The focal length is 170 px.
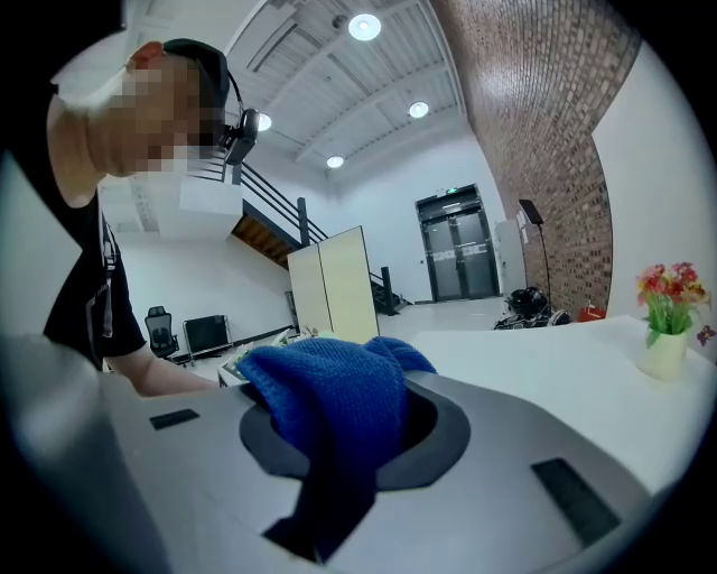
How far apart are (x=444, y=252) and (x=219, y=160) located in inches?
241.85

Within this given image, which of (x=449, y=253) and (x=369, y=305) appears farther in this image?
(x=449, y=253)

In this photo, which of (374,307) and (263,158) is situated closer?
(374,307)

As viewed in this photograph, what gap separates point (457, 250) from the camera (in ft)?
15.048

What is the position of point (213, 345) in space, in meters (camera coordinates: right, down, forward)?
(-3.000, 1.302, 2.765)

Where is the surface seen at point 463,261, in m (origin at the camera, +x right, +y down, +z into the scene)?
(3.127, -0.637, 4.535)

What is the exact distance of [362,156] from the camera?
18.508 feet

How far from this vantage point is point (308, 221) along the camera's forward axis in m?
4.008

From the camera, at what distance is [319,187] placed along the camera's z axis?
6090 millimetres

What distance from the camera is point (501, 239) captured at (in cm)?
310.3

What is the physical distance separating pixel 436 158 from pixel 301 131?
4405mm

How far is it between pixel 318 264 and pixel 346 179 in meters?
5.125

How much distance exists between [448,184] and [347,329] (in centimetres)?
499.4

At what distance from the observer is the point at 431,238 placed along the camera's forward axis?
16.318ft

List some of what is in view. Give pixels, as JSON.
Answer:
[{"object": "bunched blue knitted cloth", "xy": [329, 394]}]

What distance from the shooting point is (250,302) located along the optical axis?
12.529 feet

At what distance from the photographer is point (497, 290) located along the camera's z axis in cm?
394.6

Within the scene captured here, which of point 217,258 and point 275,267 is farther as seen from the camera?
point 275,267
